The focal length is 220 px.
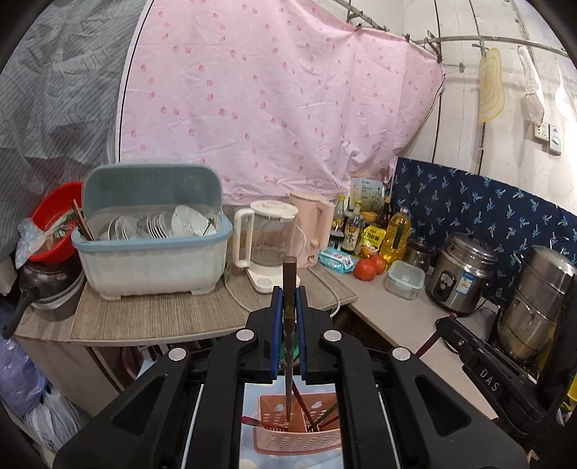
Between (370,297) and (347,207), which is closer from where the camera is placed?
(370,297)

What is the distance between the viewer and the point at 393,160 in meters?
1.075

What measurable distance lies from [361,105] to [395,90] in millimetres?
200

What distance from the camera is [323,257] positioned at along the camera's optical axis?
85.4 cm

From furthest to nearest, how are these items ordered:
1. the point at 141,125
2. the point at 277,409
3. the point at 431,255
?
1. the point at 431,255
2. the point at 141,125
3. the point at 277,409

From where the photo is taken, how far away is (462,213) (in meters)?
0.785

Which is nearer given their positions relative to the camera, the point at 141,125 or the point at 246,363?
the point at 246,363

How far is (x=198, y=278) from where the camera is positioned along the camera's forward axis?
19.40 inches

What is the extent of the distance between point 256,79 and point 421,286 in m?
0.894

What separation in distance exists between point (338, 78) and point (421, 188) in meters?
0.673

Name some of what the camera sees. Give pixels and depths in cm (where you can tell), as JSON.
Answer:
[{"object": "rice cooker", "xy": [462, 274], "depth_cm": 57.3}, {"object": "pink kettle", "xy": [314, 227], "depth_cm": 70.7}, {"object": "wooden counter", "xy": [152, 318], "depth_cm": 41.0}, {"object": "pink utensil basket", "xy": [296, 438]}, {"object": "dark brown chopstick", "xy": [289, 346], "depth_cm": 11.0}, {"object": "blue-grey dish rack", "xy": [152, 238]}]

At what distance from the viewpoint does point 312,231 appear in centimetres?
71.1

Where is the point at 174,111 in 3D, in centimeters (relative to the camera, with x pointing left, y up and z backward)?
(34.0, 36.2, -52.0)

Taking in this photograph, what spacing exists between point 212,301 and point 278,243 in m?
0.240

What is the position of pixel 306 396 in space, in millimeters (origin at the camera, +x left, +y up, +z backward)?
(-25, -228, -251)

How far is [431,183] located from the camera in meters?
0.917

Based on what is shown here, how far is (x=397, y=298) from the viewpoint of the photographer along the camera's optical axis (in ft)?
2.286

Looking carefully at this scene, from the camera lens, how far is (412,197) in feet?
3.419
